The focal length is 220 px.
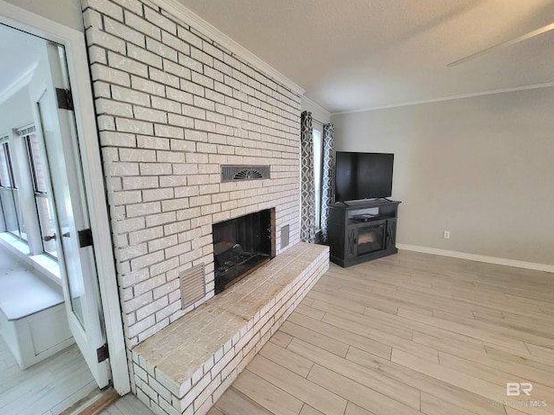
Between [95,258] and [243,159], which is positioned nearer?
[95,258]

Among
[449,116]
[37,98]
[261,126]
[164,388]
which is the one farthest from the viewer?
[449,116]

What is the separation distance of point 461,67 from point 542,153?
1822 mm

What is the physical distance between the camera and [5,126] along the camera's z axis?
2.58 metres

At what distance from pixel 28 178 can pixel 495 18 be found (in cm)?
452

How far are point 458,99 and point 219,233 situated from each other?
3811mm

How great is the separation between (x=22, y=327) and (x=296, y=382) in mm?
2075

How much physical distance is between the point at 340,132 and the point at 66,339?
14.7 feet

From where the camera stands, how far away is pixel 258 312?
5.53 ft

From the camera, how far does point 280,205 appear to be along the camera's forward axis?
269 cm

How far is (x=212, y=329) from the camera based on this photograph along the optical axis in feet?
4.88

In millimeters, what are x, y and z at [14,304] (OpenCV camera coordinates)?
(-2125, 788, 1832)

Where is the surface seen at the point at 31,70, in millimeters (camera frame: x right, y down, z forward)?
(-2103, -1174, 1917)

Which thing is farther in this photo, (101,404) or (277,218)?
(277,218)

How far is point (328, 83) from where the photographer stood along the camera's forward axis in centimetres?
269

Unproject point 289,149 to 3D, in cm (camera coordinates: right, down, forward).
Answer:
(16, -74, 283)

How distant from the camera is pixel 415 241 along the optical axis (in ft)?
12.4

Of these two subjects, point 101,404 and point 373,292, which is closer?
point 101,404

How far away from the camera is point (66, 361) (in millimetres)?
1791

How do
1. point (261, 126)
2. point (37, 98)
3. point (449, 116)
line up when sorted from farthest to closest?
point (449, 116) → point (261, 126) → point (37, 98)

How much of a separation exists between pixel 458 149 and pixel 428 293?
2247 mm

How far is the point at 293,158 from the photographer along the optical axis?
9.63ft

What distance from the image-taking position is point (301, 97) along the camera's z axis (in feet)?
9.95
